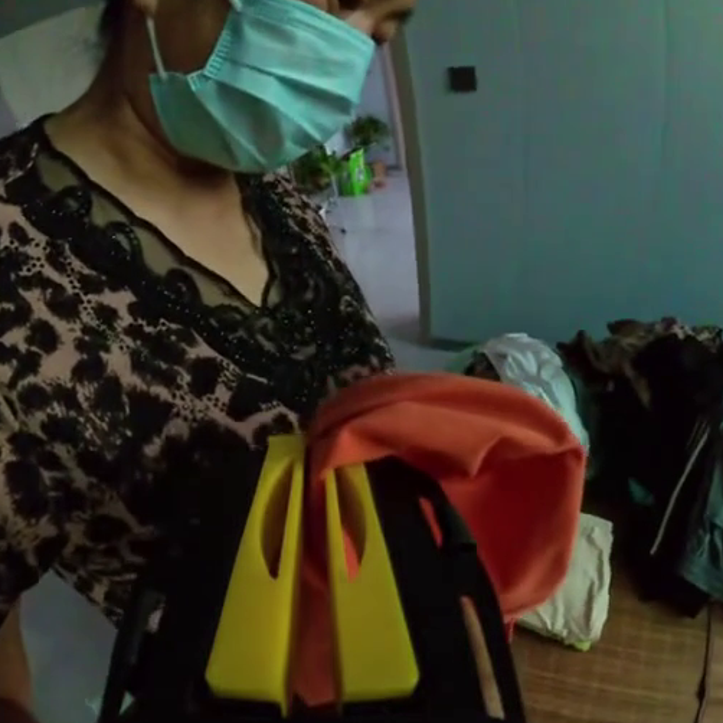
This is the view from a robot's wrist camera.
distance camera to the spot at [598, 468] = 0.86 m
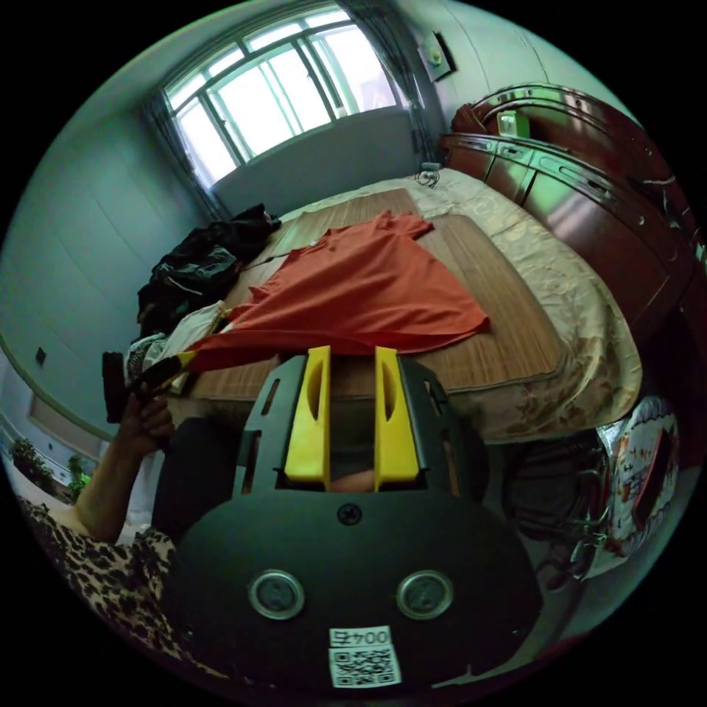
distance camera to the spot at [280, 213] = 1.84 m
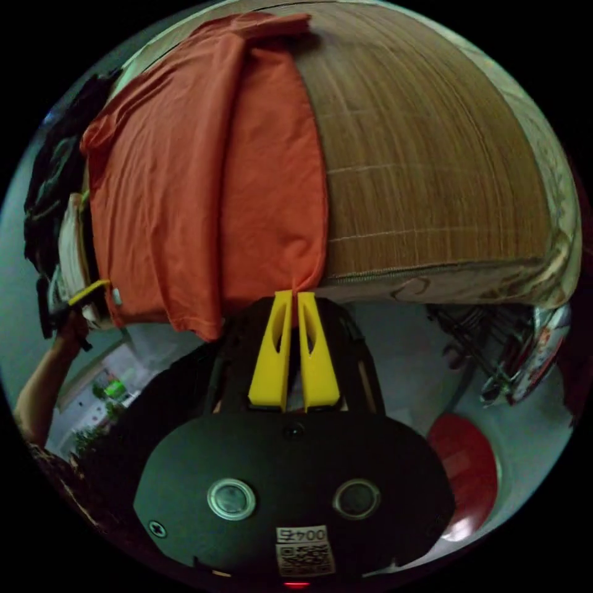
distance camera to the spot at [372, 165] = 0.13 m
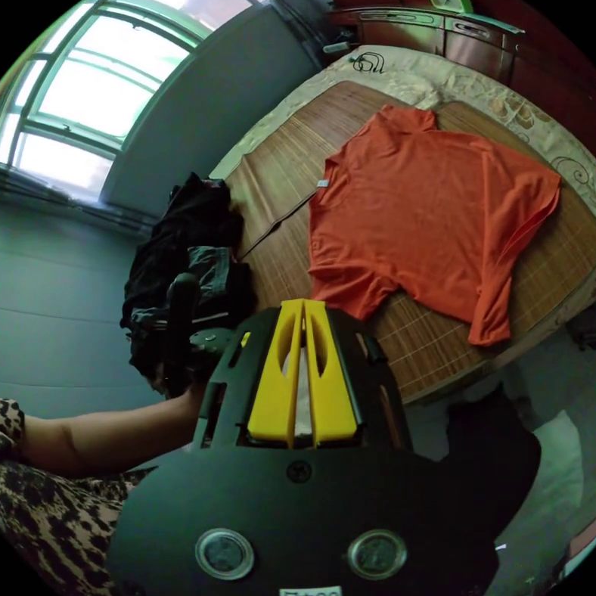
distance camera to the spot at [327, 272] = 0.55 m
